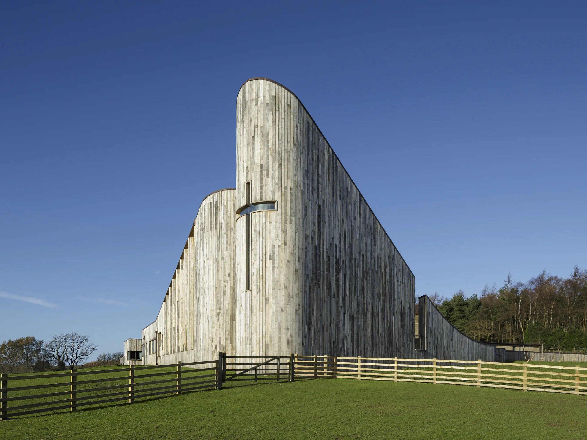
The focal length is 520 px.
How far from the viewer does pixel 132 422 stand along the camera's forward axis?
12858 millimetres

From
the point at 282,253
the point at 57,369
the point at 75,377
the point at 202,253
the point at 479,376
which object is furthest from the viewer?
the point at 57,369

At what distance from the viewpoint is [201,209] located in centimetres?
3833

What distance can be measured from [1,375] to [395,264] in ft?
95.5

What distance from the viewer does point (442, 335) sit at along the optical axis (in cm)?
4444

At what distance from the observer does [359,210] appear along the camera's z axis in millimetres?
33962

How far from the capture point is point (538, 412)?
14570 mm

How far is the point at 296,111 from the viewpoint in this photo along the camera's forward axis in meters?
29.1

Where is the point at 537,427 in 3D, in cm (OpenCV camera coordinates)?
(570, 486, 1234)

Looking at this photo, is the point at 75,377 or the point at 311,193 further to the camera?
the point at 311,193

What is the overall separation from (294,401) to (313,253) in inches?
511

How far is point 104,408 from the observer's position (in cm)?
1524

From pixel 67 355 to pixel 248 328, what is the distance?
49.0 meters

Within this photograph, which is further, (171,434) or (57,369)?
(57,369)

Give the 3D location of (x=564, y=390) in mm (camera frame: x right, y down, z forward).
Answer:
(10109, 6366, 19706)

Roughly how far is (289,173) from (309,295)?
6.68 metres

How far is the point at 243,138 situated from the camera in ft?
98.2

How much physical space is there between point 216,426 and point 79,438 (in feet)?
9.78

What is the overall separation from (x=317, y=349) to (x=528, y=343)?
4870 cm

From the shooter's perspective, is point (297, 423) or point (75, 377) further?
point (75, 377)

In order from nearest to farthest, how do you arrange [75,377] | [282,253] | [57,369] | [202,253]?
[75,377] < [282,253] < [202,253] < [57,369]

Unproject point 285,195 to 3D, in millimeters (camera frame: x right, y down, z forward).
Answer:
(-429, -1321, 28184)

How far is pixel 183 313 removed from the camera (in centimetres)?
4311
